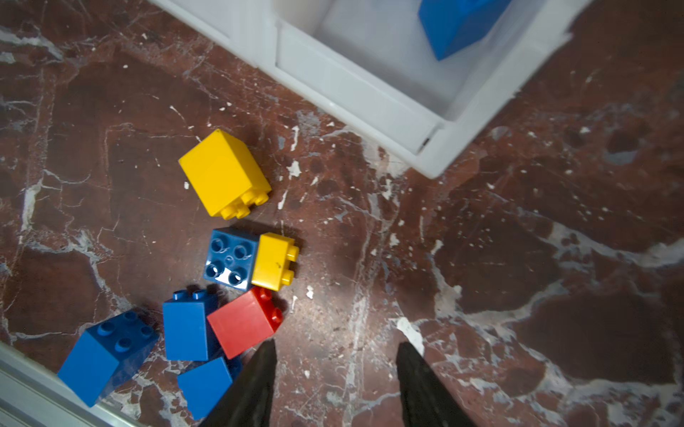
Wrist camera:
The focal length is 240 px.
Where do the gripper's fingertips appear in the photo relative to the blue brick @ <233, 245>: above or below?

Below

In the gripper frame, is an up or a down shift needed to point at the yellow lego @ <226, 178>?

Up

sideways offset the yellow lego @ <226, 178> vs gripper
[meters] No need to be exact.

Left: 0.07 m

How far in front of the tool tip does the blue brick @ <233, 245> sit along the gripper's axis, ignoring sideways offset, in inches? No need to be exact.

Approximately 3 in

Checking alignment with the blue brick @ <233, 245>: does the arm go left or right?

Left

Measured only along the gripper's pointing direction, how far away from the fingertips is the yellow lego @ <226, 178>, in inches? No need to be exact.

Approximately 3 in

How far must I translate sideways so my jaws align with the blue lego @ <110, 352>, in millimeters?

Left: 147 mm

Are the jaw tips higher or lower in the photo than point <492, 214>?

Lower

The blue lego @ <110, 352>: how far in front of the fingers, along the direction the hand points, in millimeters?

Approximately 38 mm

